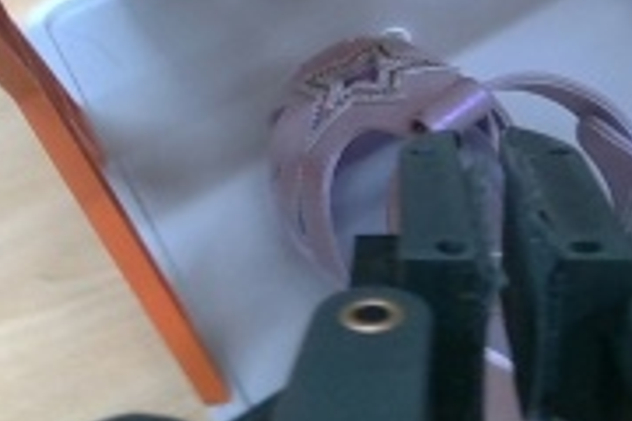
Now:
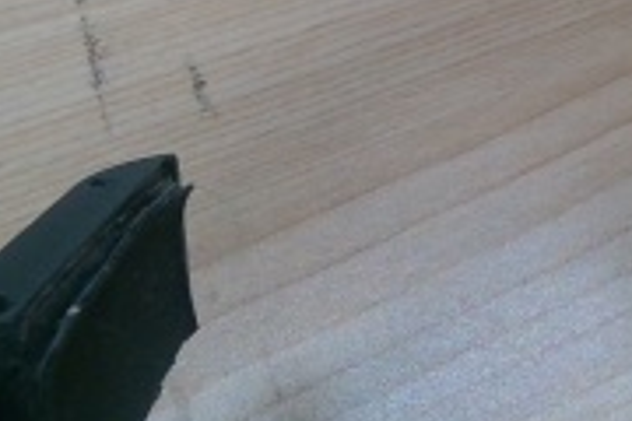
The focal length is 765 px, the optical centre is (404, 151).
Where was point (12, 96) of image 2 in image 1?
out of view
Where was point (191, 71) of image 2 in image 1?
out of view
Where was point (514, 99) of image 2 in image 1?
out of view
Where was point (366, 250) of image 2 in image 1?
out of view
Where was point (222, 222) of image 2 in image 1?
out of view
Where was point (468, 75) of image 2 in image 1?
out of view
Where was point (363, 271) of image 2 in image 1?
out of view
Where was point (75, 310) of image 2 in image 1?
on the gripper
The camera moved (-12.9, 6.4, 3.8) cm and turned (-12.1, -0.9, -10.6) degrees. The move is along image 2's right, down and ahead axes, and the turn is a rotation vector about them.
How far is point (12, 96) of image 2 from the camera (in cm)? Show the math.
Same point in image 1: out of view, so can't triangulate
Depth ≈ 17.0 cm
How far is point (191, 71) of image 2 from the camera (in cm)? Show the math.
Same point in image 1: out of view, so can't triangulate
Depth ≈ 17.1 cm
